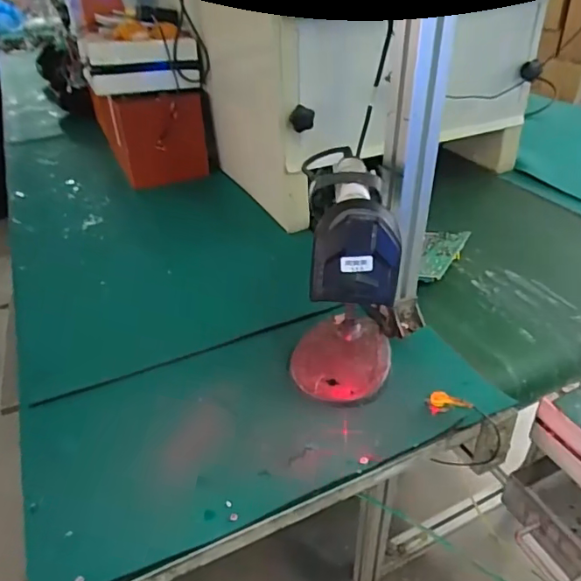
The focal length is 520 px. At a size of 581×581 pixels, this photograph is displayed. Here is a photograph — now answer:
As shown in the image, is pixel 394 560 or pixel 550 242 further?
pixel 394 560

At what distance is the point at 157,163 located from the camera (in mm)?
979

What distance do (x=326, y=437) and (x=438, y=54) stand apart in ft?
1.211

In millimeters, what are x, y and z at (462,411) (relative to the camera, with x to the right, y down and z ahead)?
(167, 118, 501)

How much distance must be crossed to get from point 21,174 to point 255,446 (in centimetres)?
86.5

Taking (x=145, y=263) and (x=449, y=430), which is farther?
(x=145, y=263)

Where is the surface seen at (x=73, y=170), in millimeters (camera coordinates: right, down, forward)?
(-464, -258, 1107)

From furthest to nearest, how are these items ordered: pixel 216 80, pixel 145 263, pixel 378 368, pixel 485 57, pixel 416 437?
pixel 216 80 → pixel 485 57 → pixel 145 263 → pixel 378 368 → pixel 416 437

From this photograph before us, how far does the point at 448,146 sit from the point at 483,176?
9.3cm

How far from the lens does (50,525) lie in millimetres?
422

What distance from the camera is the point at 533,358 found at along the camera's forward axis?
57.9cm

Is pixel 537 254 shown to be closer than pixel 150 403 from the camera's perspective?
No

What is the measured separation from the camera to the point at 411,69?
48.0 centimetres

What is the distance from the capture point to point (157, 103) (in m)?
0.945

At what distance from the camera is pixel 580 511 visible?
538 millimetres

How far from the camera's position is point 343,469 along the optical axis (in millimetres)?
463

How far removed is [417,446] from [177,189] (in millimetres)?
710

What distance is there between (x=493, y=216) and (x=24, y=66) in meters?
2.117

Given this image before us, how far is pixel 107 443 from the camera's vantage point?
0.481 meters

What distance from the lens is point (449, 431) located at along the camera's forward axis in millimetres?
492

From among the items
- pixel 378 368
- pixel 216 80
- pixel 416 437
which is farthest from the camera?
pixel 216 80

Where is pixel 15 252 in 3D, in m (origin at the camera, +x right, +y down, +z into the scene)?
(-0.422, -0.058, 0.792)

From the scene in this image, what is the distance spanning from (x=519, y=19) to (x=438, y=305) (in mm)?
498
